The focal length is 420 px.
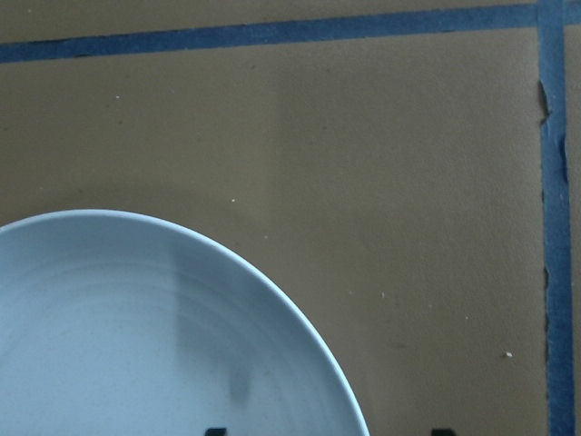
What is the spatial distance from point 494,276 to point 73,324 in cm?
18.1

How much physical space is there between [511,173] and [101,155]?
0.595 feet

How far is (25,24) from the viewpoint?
8.13 inches

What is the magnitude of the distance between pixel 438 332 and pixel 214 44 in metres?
0.160

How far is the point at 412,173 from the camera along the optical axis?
6.96 inches

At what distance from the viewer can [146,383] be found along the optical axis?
0.598 feet

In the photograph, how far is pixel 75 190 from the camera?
19.8 cm

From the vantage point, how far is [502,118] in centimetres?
17.3

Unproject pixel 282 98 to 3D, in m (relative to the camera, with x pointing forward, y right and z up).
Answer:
(0.186, -0.004, 0.052)

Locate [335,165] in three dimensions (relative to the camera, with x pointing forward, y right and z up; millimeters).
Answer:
(181, 19, 22)

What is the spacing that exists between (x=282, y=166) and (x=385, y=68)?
61mm

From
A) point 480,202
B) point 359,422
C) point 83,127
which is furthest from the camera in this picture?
point 83,127

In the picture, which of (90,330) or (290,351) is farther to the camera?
(90,330)

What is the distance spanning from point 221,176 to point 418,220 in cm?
8.7

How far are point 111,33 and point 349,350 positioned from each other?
182 mm

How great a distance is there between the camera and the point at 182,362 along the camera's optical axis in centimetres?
18.1

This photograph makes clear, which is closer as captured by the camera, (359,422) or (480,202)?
(359,422)

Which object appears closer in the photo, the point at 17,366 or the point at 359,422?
the point at 359,422

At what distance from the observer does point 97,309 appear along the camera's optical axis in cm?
18.5

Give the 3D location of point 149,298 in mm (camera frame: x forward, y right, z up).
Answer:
(182, -62, -35)

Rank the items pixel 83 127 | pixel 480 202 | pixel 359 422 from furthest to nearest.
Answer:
pixel 83 127 → pixel 480 202 → pixel 359 422

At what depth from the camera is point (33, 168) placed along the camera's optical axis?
0.661 feet

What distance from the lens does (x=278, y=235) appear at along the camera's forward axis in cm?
18.3
